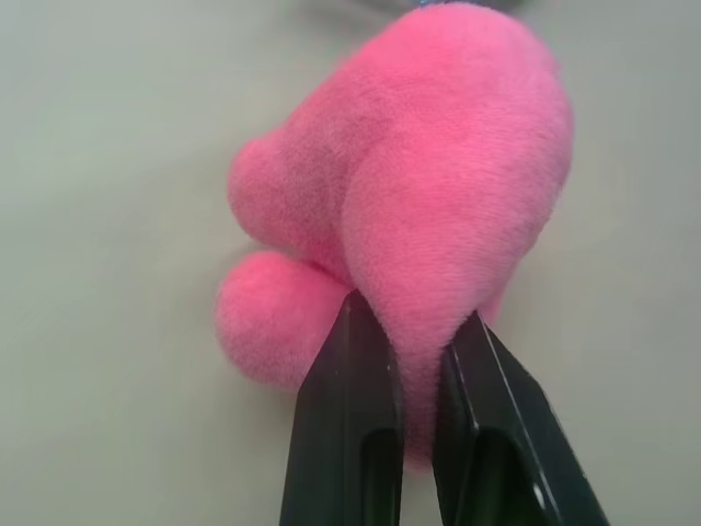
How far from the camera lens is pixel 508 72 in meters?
0.08

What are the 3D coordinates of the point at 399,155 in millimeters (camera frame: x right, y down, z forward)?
(9, -20, 78)

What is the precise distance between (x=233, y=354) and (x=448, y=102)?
0.07m

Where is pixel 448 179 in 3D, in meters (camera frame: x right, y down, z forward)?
(0.016, -0.014, 0.073)

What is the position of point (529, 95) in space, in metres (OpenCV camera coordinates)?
(0.033, -0.031, 0.079)

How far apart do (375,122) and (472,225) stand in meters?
0.03

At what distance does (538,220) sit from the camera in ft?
0.25

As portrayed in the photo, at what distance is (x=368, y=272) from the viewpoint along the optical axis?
0.07 meters

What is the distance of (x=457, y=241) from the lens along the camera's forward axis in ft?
0.23

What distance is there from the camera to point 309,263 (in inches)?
4.21

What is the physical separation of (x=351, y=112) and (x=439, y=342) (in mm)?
49

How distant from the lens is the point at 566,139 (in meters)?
0.08

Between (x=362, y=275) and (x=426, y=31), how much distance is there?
50 millimetres

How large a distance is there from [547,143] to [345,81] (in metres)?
0.04

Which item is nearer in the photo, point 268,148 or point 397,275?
point 397,275

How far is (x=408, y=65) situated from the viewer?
83 mm

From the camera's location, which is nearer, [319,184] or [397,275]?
[397,275]

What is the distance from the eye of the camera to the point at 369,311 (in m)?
0.07

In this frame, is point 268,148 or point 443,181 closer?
point 443,181

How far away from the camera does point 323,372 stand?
0.06 meters
